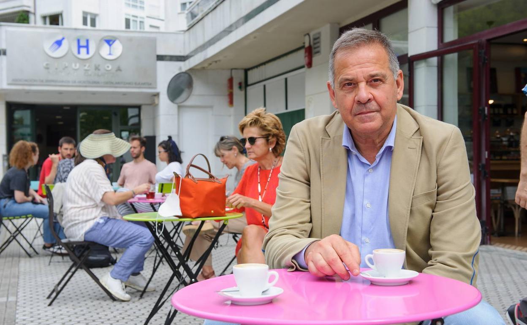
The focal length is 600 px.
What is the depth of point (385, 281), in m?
1.702
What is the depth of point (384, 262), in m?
1.715
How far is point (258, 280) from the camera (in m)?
1.543
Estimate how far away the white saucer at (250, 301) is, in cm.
151.1
